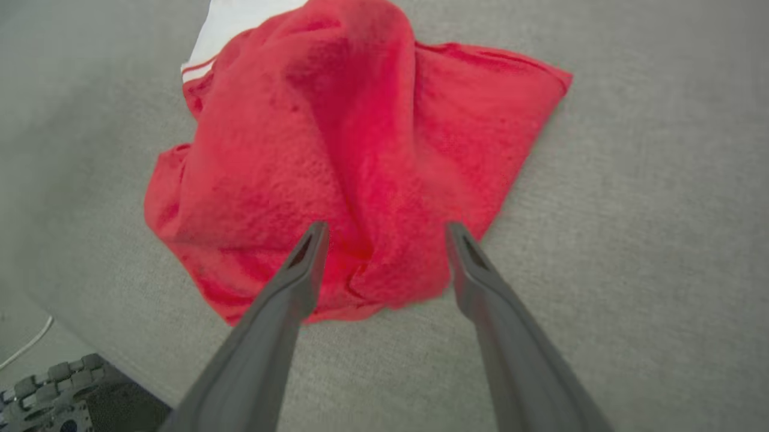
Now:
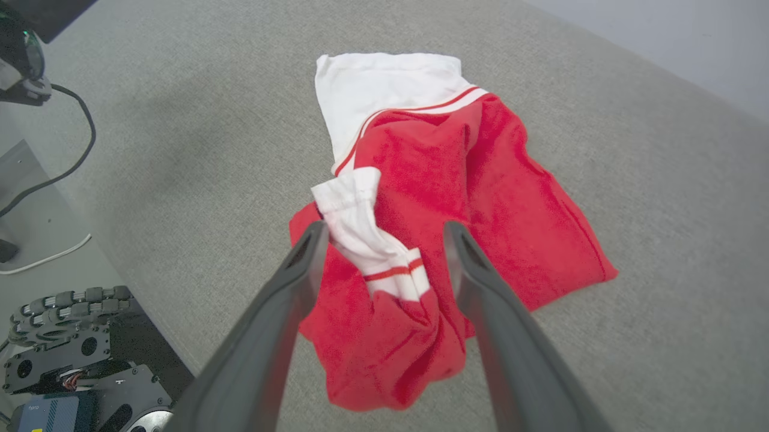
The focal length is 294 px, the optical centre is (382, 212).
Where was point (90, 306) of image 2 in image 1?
[58, 385]
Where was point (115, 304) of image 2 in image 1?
[87, 376]
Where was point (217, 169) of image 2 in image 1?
[136, 163]
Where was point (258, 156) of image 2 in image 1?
[179, 135]
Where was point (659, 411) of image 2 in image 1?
[701, 252]
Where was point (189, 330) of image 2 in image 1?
[147, 350]
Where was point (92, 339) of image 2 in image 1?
[70, 422]
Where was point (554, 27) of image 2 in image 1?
out of view
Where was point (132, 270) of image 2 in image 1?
[67, 306]
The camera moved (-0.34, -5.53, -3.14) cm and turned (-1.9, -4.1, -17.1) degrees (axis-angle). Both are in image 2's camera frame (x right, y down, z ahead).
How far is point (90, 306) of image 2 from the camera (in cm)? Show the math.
Match in image 1: (58, 385)
Lens distortion: too large to triangulate
Depth by eye: about 41.3 cm
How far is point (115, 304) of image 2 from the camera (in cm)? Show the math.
Match in image 1: (87, 376)
Lens distortion: too large to triangulate
Depth by eye: about 43.3 cm
